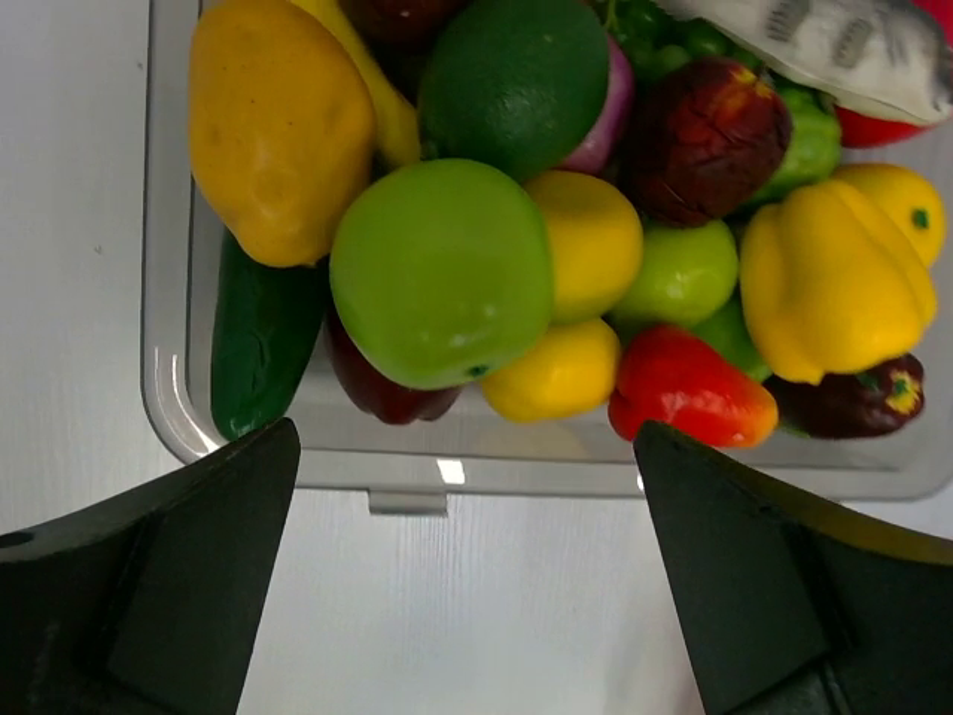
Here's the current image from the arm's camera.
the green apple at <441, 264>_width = 7.5 cm
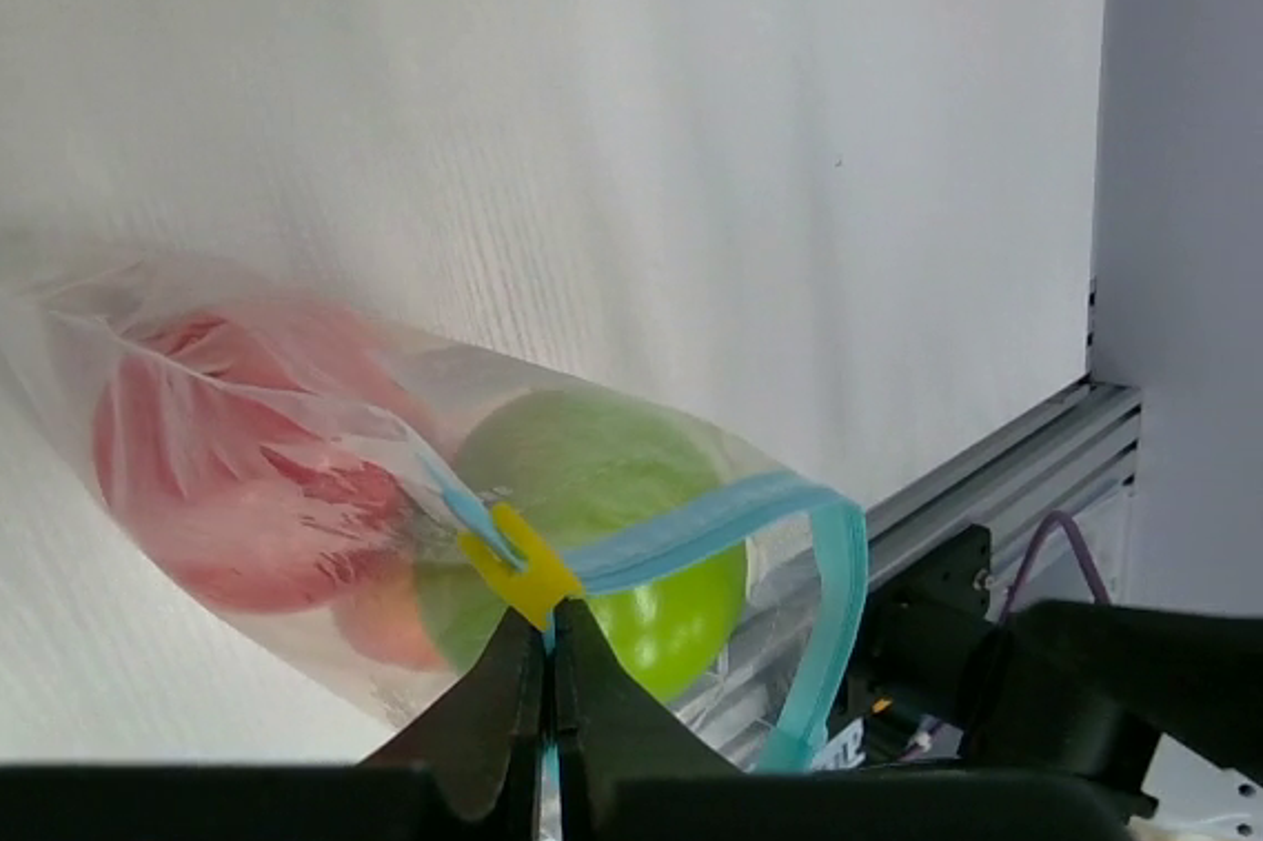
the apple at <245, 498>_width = 7.7 cm
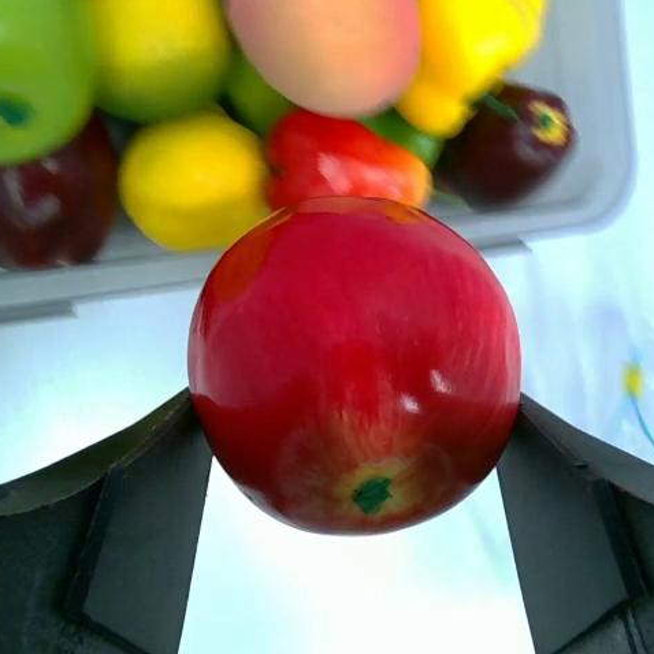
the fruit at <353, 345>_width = 7.1 cm
